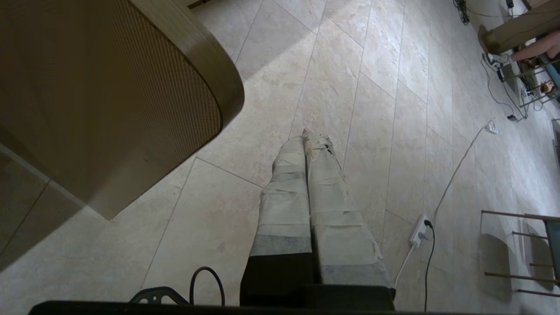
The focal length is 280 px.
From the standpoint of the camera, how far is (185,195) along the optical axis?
970mm

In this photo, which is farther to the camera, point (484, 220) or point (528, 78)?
point (528, 78)

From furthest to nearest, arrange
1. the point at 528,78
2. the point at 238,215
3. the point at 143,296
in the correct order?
the point at 528,78 > the point at 238,215 > the point at 143,296

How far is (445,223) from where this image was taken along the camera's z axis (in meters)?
1.56

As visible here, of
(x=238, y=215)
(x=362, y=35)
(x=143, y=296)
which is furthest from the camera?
(x=362, y=35)

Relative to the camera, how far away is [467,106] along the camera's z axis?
6.663ft

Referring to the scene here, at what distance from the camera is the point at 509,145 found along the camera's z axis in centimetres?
228.2

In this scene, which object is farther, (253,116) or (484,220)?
(484,220)

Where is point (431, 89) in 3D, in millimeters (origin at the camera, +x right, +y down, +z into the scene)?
(981, -452, 1836)

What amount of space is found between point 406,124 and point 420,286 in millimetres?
847

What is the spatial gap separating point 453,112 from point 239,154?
1578 mm

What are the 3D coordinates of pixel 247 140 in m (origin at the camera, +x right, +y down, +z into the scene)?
(-0.135, -0.072, 1.133)

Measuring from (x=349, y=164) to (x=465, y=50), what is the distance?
5.753ft

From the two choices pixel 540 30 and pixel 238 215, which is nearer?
pixel 238 215

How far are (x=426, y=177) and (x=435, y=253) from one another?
404 mm

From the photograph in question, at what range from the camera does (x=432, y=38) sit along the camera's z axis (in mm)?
2037

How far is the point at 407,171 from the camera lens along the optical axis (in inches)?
58.83

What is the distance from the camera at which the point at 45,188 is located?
0.77 m

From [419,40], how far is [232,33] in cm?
138.1

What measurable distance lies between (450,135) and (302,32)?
116.3 cm

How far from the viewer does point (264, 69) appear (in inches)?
50.34

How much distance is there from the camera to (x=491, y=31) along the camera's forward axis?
254.3 cm

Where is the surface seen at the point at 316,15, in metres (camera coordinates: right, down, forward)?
(0.184, -0.759, 1.493)
